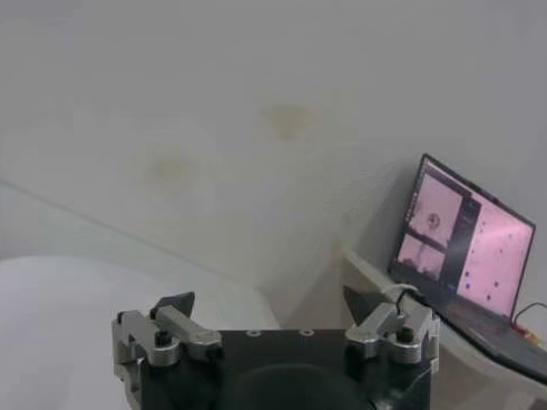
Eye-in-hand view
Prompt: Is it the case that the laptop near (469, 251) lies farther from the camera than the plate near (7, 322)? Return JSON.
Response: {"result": true}

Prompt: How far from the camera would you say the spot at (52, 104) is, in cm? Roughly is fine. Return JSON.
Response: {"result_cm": 58}

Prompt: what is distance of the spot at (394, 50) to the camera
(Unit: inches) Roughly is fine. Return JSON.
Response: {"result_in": 29}

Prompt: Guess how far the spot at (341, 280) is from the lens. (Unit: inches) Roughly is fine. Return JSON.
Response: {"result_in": 32}

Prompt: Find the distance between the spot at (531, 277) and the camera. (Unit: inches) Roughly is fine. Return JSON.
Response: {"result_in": 37}

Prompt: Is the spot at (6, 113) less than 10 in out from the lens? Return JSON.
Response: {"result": false}

